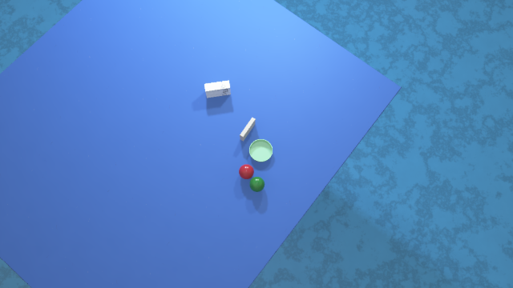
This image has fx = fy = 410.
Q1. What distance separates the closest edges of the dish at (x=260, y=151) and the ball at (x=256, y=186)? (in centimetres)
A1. 4.7 centimetres

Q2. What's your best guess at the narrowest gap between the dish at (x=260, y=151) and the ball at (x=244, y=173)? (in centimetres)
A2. 2.2 centimetres

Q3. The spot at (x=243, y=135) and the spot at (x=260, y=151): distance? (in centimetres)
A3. 7.1 centimetres

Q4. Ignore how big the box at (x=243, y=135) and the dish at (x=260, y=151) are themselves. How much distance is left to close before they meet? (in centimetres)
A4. 2.7 centimetres

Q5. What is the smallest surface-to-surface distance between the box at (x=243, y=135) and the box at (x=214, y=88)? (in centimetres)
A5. 11.0 centimetres

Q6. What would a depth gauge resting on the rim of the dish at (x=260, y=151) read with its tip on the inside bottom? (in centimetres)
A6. 1.4 centimetres

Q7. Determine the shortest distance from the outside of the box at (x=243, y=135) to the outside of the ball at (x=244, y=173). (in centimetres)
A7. 7.6 centimetres

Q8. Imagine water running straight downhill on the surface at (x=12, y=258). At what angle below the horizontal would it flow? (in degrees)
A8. 0°

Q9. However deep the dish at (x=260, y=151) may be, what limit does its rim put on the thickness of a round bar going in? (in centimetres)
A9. 6.5 centimetres

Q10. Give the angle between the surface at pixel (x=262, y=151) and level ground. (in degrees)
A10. 0°

